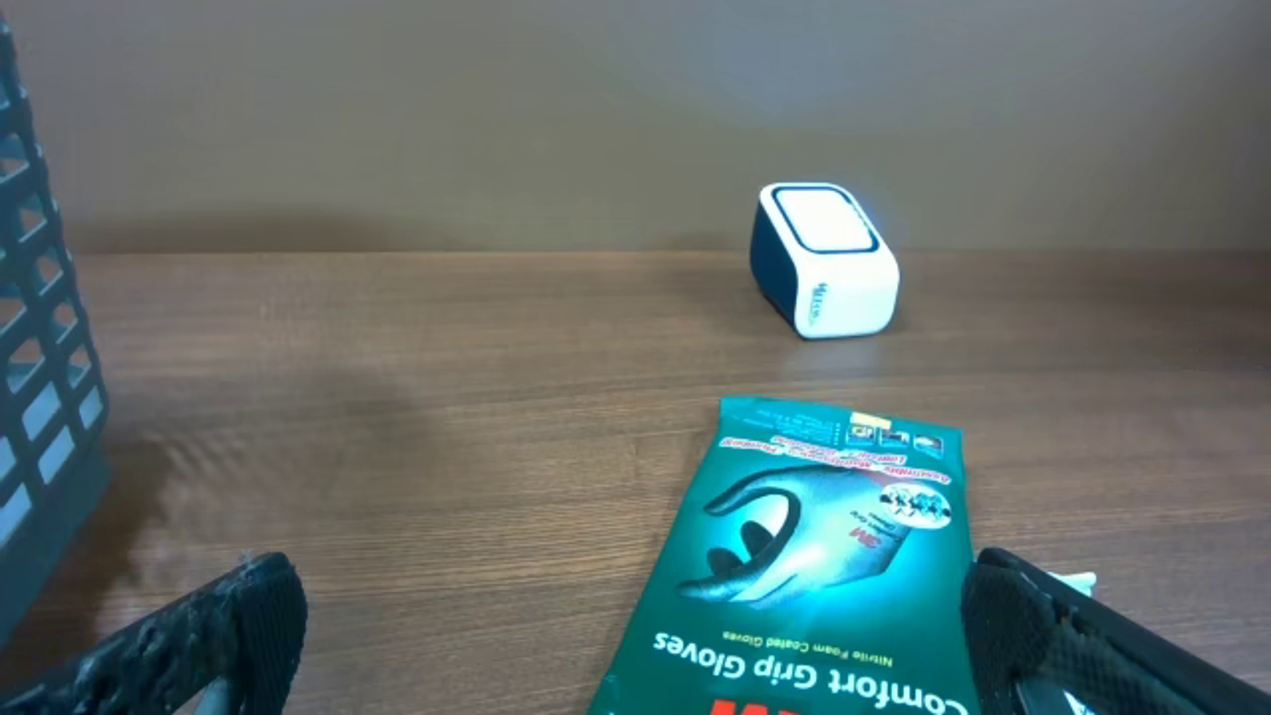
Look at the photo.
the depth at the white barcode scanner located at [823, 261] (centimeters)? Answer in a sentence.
The estimated depth of the white barcode scanner located at [823, 261] from the camera is 47.9 cm.
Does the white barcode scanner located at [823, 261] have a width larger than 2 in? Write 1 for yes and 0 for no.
1
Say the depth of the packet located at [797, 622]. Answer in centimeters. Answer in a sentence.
The estimated depth of the packet located at [797, 622] from the camera is 25.6 cm.
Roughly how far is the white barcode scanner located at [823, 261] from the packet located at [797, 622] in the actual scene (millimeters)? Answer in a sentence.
Taking depth into account, the white barcode scanner located at [823, 261] and the packet located at [797, 622] are 294 mm apart.
